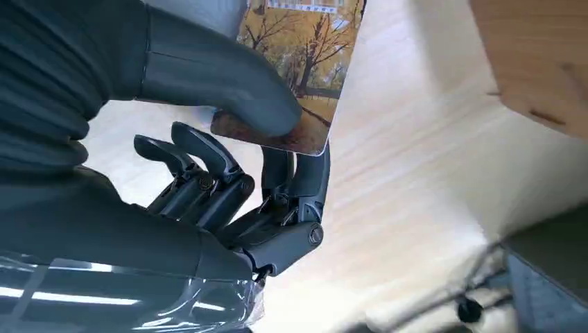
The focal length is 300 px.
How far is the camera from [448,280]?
308mm

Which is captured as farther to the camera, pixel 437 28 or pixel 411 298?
pixel 411 298

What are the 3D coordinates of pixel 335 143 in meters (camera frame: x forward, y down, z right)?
(0.219, -0.019, 0.030)

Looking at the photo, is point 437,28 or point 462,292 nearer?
point 437,28

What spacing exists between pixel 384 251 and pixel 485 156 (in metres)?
0.12

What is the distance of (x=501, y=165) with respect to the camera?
0.807ft

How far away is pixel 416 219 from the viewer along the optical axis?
0.27 m

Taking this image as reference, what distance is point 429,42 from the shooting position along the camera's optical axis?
19.1 cm

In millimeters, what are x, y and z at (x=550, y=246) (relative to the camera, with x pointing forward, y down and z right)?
(261, 68, 225)

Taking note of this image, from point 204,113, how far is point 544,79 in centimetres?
19.8

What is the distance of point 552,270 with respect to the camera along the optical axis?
24.1 centimetres

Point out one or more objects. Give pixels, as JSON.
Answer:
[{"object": "card", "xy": [304, 62]}]

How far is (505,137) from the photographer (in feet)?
0.76

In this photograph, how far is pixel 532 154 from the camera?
244 mm

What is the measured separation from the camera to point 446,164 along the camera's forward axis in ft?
0.79

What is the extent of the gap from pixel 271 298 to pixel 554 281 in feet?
0.78

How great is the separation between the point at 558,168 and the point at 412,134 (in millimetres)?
145
